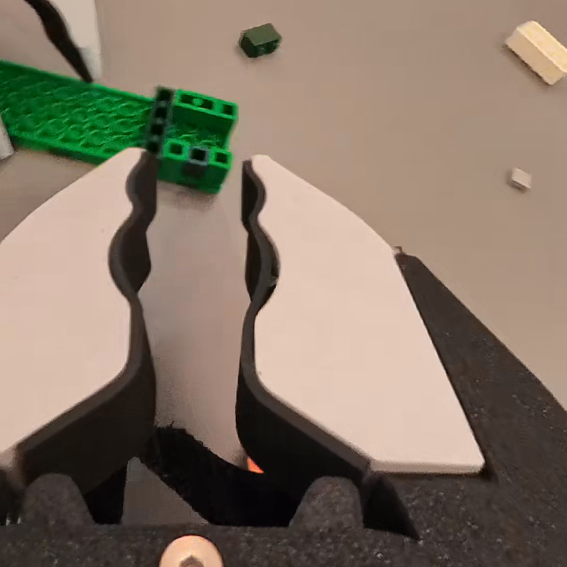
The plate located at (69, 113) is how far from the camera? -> 7.1 in.
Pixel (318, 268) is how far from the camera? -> 3.7 in.
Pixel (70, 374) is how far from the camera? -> 2.8 in.
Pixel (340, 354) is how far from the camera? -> 3.2 in.
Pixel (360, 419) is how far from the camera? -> 2.9 in.
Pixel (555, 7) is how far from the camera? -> 12.7 in.
